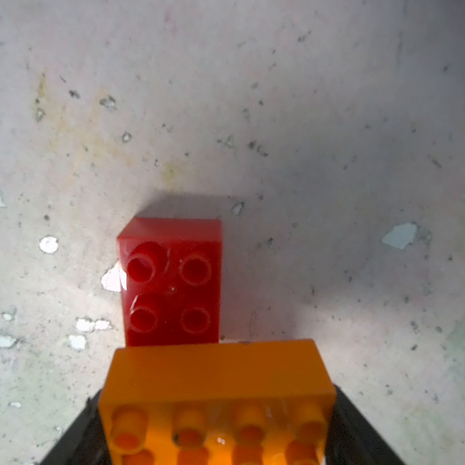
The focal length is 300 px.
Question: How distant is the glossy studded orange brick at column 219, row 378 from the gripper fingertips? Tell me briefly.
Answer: Around 0.017 m, I'd say.

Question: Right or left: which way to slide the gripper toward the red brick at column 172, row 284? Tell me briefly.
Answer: Left, as far as I can tell.

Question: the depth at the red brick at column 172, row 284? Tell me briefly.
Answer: Maybe 0.089 m.

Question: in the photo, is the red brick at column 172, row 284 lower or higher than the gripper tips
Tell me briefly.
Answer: The red brick at column 172, row 284 is higher in the photo.

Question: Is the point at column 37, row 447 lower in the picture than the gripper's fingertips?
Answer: Yes.

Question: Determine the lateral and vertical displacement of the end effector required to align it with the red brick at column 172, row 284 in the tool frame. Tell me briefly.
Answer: You'd move 0.012 m to the left and 0.034 m up.

